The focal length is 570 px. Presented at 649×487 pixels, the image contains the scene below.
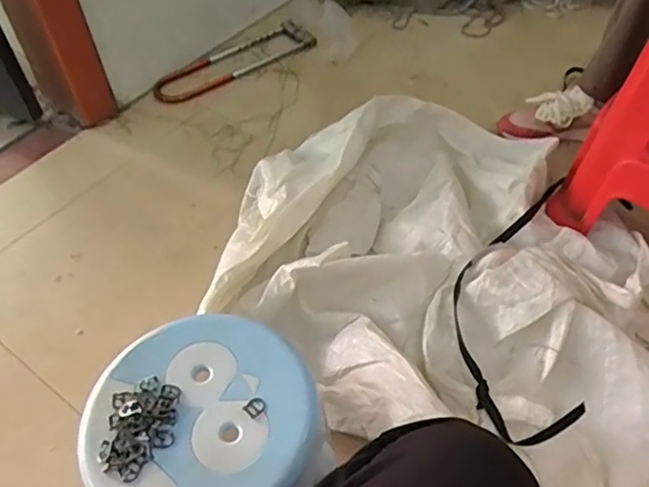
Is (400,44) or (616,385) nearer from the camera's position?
(616,385)

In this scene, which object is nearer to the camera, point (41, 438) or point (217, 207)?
point (41, 438)

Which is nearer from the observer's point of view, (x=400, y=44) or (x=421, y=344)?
(x=421, y=344)

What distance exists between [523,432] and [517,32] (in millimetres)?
991

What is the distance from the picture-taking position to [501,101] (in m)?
1.185

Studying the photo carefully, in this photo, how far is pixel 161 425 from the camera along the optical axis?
0.555m

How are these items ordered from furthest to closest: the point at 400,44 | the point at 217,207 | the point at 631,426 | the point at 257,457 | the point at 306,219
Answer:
the point at 400,44, the point at 217,207, the point at 306,219, the point at 631,426, the point at 257,457

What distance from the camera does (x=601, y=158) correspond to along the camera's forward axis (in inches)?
34.10

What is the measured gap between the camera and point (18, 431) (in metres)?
0.772

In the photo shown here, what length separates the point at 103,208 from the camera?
100.6 cm

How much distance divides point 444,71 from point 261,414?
928mm

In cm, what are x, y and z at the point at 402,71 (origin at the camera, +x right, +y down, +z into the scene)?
(16.9, -37.3, 124.3)

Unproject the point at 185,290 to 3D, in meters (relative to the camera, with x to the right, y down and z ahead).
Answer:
(-0.223, 0.076, 0.924)

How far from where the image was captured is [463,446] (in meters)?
0.342

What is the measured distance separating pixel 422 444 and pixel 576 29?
126.6 centimetres

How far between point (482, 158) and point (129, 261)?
638 millimetres

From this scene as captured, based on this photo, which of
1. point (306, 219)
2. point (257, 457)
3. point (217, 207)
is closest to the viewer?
point (257, 457)

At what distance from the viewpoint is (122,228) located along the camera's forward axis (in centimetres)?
94.9

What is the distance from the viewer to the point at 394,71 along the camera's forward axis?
1.242 m

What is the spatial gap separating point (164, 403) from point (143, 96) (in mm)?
796

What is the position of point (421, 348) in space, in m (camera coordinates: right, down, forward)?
(0.131, 0.141, 0.772)

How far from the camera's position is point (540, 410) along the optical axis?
2.297ft

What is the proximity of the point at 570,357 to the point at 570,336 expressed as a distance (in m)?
0.026
